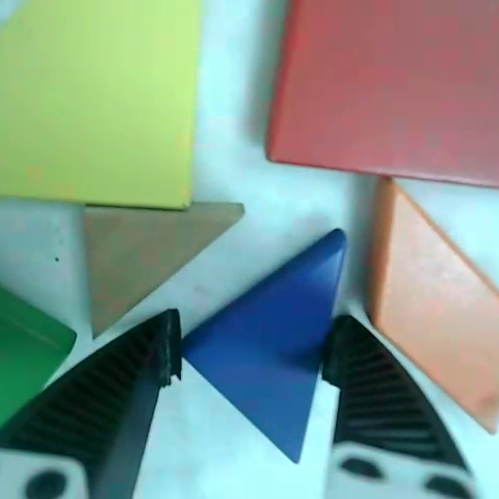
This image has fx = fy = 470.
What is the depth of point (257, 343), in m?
0.116
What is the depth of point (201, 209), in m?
0.101
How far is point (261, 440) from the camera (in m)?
0.135
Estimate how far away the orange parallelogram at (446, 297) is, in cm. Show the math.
Physical span ≈ 2.4 cm
Edge pixels: (396, 346), (477, 268)
Apparent span = √((477 - 396)² + (346 - 268)²) = 112 px
Depth = focal length · physical span / apparent span = 470 · 2.4 / 112 = 10.1 cm
